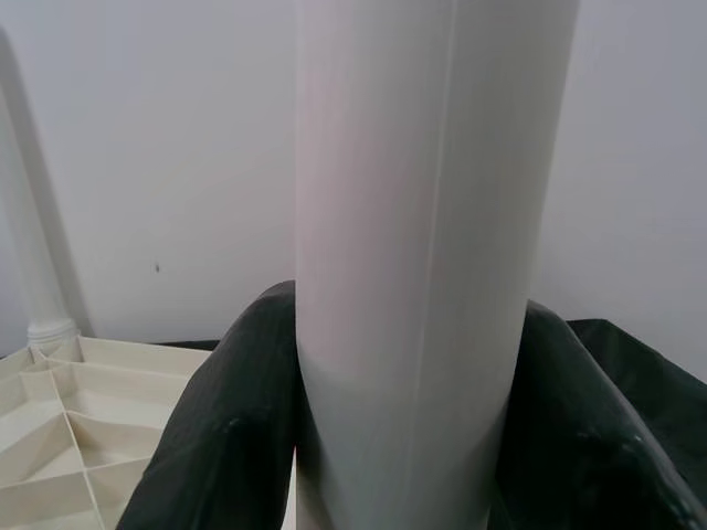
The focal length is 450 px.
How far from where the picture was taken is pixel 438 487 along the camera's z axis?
6.2 cm

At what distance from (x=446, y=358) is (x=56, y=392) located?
538 mm

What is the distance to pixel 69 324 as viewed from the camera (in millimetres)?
567

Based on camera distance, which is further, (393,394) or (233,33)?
(233,33)

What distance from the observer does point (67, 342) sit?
1.828 feet

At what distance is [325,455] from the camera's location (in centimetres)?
6.4

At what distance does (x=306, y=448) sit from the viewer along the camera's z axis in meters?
0.067

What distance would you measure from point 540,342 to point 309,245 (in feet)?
0.122

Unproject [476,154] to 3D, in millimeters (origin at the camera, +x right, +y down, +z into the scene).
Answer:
(16, -13, 54)

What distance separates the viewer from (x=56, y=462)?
377 millimetres

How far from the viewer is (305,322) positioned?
6.3 centimetres

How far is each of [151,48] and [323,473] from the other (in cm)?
56.7

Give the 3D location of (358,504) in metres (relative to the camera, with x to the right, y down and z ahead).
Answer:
(0.001, 0.036, 0.064)

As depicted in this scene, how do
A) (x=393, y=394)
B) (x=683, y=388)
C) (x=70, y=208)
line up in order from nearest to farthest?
(x=393, y=394) < (x=683, y=388) < (x=70, y=208)

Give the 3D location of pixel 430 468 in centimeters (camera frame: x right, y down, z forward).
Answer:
(1.1, 2.9, 6.1)

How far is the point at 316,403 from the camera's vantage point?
6.3 centimetres

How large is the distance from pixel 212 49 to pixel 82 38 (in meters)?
0.148

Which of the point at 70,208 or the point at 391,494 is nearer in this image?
the point at 391,494

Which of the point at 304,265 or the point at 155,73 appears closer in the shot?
the point at 304,265

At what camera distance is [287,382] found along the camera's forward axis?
0.061 metres

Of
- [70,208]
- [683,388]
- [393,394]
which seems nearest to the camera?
[393,394]

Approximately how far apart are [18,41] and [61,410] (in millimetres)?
412
